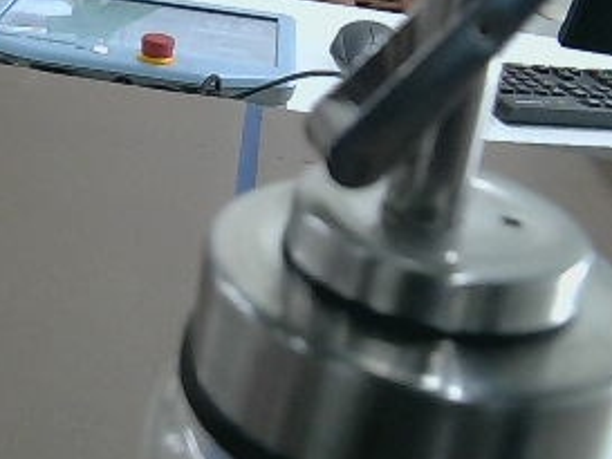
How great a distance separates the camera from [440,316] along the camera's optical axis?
10.4cm

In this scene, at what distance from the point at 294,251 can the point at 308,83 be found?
2.947 ft

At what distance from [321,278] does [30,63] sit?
0.824 meters

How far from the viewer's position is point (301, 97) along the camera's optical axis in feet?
3.149

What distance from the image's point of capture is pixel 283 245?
4.49 inches

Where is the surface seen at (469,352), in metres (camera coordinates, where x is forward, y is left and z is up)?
(0.104, -0.016, -0.012)

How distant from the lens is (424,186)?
0.362 ft

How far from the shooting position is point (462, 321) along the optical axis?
10.4 cm

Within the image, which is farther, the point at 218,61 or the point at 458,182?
the point at 218,61

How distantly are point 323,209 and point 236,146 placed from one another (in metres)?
0.469

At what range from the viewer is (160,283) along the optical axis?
0.430 m

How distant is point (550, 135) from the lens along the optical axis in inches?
39.23

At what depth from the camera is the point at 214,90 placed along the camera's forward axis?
0.884 metres

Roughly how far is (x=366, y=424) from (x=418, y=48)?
0.037m

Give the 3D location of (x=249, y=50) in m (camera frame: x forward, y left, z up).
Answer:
(0.969, 0.053, 0.168)

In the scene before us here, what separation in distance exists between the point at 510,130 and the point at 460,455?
3.003 ft

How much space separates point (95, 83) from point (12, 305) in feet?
0.848

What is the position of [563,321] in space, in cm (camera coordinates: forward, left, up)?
(11.1, -2.7, -1.0)

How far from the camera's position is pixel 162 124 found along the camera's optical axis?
586mm
